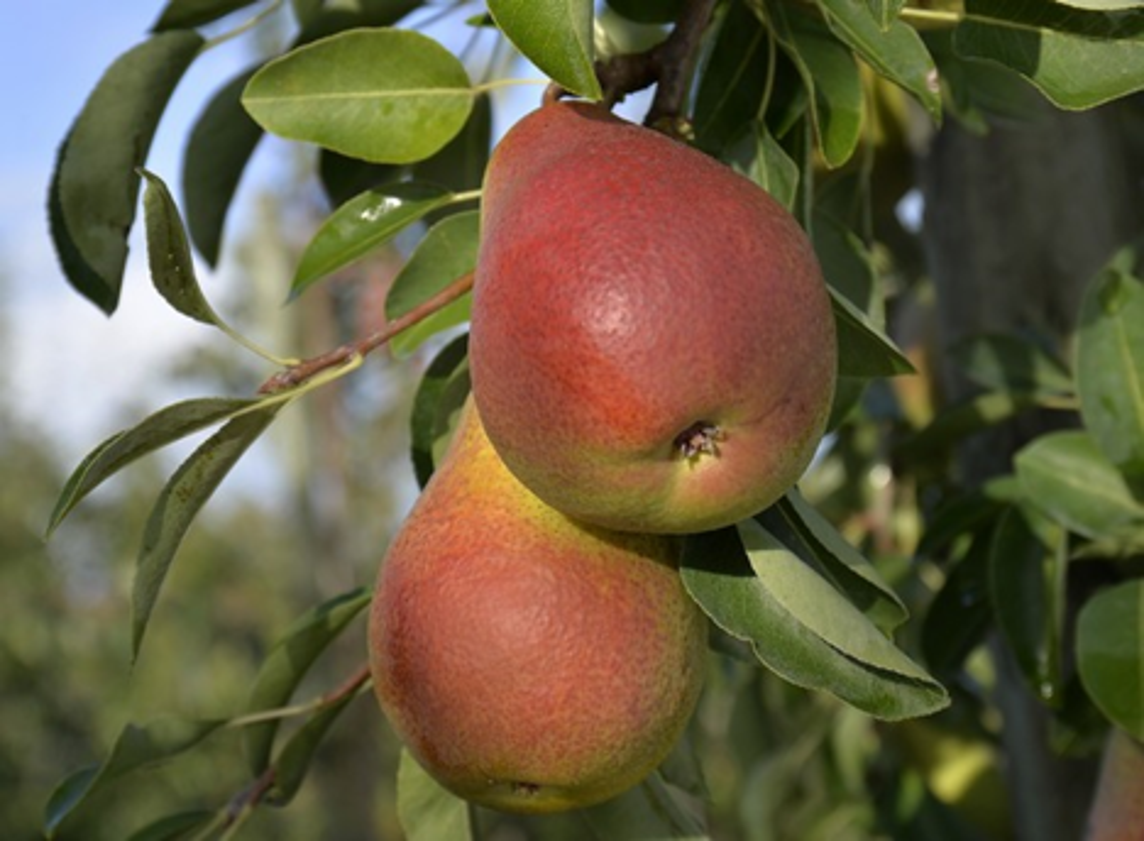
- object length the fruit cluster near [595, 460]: 13.2 cm.
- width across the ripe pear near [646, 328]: 6.8 cm.
